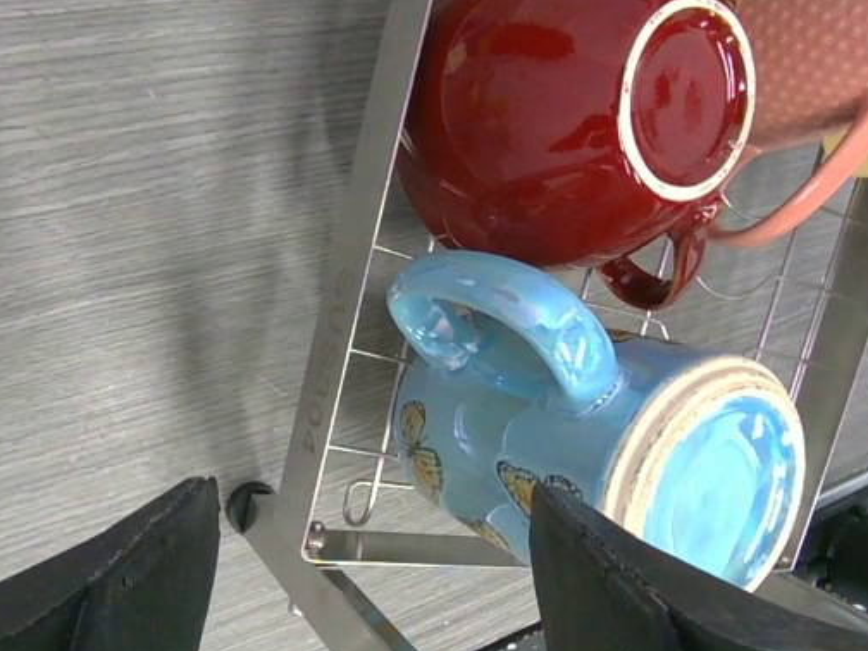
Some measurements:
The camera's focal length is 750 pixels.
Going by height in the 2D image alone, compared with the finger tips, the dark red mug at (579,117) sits higher.
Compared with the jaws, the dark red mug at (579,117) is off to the right.
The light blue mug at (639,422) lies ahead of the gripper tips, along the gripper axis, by 3.8 centimeters.
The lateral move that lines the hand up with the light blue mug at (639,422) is 6.9 centimeters to the right.
